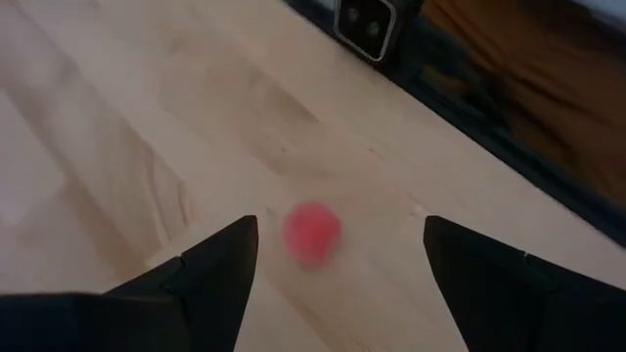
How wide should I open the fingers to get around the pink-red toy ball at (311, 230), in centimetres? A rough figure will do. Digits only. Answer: 3
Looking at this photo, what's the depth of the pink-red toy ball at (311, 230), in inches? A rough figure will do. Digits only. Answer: 7
